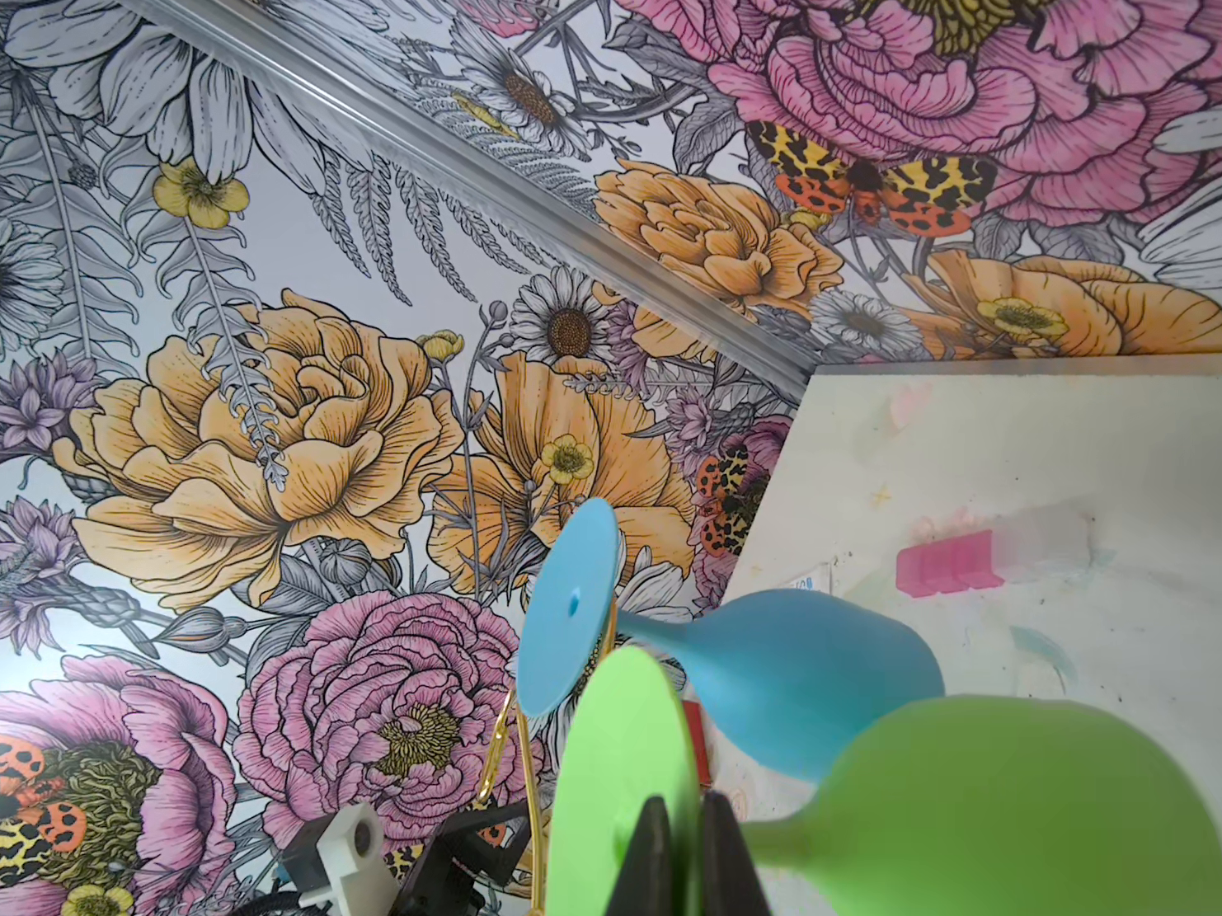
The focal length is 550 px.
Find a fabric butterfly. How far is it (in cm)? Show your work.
Pixel: (923, 192)
Opposite edges: (777, 168), (979, 201)
Size in pixels = √((979 - 777)² + (201 - 168)²) = 205 px
Physical size ≈ 13.6 cm
Depth = focal length · physical size / size in pixels = 550 · 13.6 / 205 = 36.5 cm
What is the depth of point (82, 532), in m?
0.53
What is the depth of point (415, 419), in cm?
62.0
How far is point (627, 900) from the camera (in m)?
0.07
